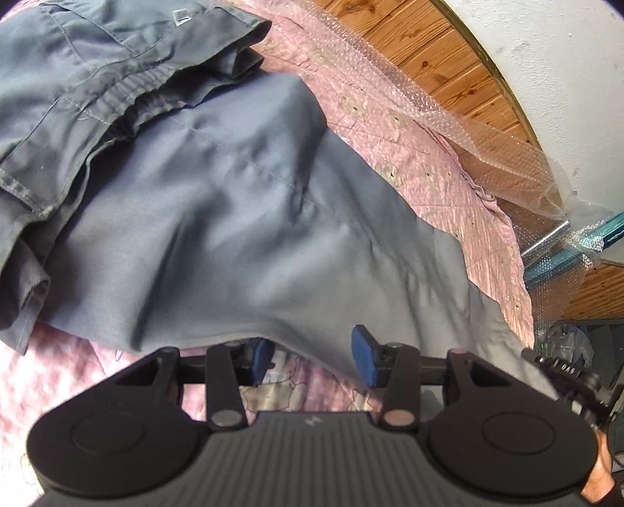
Operator: what is distance of the metal rail at (546, 238) to the camera
I need it in m. Round it. Number only.
Robot: 0.69
Operator: Which one's further back, the pink quilt at (410, 129) or the spot at (183, 159)?
Robot: pink quilt at (410, 129)
Operator: Check if the spot at (208, 269) is closer to camera than the spot at (373, 48). Reply YES or NO.
Robot: YES
Operator: If I'm looking through this camera, how far away is the spot at (296, 172) in m? Round it. Number only.
Robot: 0.21
